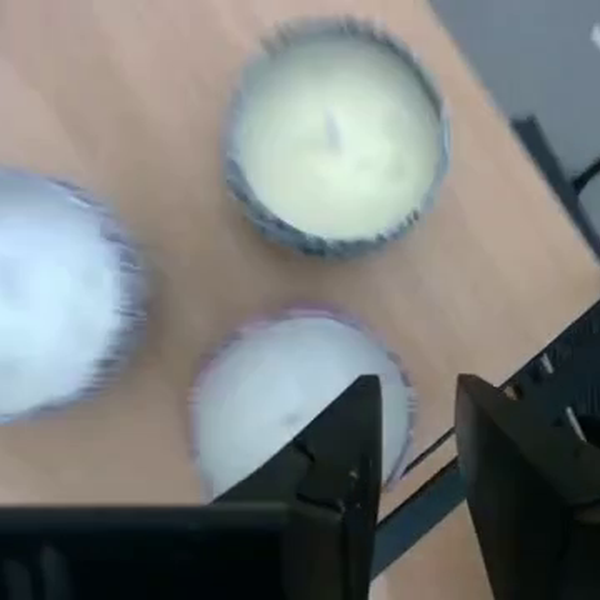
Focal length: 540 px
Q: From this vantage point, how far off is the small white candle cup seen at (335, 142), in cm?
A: 13.6cm
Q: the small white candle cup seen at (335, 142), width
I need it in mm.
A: 56mm
